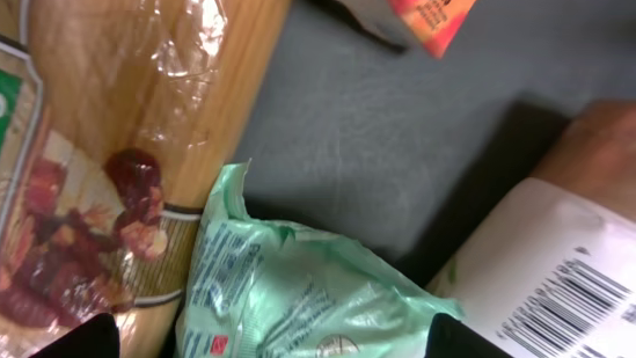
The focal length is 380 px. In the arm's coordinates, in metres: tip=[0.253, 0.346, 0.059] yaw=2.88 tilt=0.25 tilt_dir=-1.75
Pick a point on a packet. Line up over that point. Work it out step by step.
Packet: at (302, 312)
Spot straight below the gripper: (264, 310)
Error right in the picture ~ 0.011 m
Error up in the picture ~ 0.000 m
Picture right, in the arm's axes = (cos(yaw), sin(yaw)) = (cos(2.88), sin(2.88)) = (-0.966, 0.259)
Picture up, in the arm's axes = (-sin(yaw), cos(yaw)) = (-0.259, -0.966)
Move = error right * picture right + error up * picture up = 0.011 * (-0.966, 0.259) + 0.000 * (-0.259, -0.966) = (-0.011, 0.003) m
Target = tip + move = (0.253, 0.346) + (-0.011, 0.003) = (0.242, 0.349) m
Length of the move = sqrt((-0.011)**2 + 0.003**2) = 0.011 m
Lined up before the move (within 0.02 m)? 0.011 < 0.02, so yes
